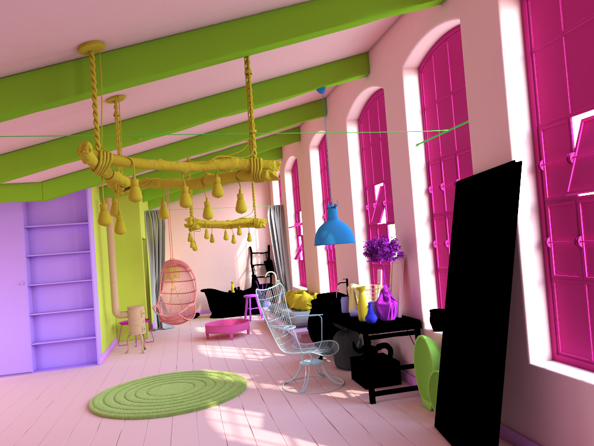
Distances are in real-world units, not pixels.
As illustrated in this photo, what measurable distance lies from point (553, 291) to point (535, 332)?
1.10 feet

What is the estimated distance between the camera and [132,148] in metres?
7.47

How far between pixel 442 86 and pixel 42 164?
442 cm

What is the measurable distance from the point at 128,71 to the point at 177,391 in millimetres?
3943

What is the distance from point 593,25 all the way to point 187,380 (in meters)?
5.83

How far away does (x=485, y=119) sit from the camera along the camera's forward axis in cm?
422

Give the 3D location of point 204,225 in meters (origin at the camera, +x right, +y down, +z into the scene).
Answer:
(-1.90, -0.07, 10.57)

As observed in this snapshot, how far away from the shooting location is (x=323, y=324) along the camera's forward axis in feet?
25.3

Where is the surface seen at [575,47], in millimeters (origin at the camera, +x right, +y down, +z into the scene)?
(1902, -1241, 3519)

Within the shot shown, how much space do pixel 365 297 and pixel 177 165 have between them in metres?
3.12

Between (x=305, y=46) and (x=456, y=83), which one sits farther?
(x=305, y=46)

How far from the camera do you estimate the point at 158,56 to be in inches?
160

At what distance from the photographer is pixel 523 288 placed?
390 cm

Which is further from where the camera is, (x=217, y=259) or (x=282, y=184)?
(x=217, y=259)

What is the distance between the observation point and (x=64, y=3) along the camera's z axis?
312 centimetres

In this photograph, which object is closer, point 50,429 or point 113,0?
point 113,0

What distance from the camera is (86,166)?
7.60m

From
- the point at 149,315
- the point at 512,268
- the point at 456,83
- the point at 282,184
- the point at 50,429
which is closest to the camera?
the point at 512,268

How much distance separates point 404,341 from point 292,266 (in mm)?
6473

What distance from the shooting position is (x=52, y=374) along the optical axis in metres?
8.02

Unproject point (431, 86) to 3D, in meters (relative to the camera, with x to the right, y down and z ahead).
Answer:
(1.44, -1.52, 5.52)

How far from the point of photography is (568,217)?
3.69 meters

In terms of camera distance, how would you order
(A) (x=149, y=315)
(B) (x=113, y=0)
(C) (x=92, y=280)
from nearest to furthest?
1. (B) (x=113, y=0)
2. (C) (x=92, y=280)
3. (A) (x=149, y=315)
